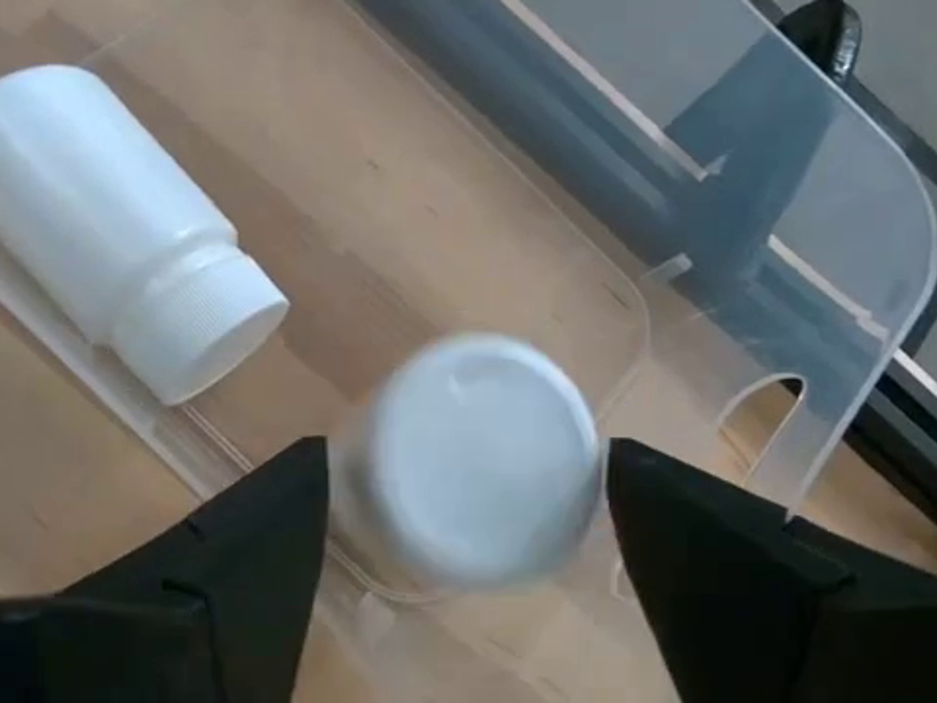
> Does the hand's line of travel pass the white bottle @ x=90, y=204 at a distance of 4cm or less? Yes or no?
No.
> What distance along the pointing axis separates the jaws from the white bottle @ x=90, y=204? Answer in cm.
~2.9cm.
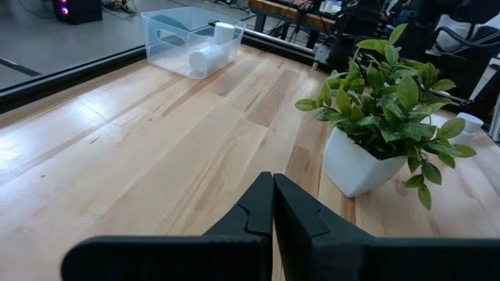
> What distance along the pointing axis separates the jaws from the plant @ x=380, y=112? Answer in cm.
~14.2cm.
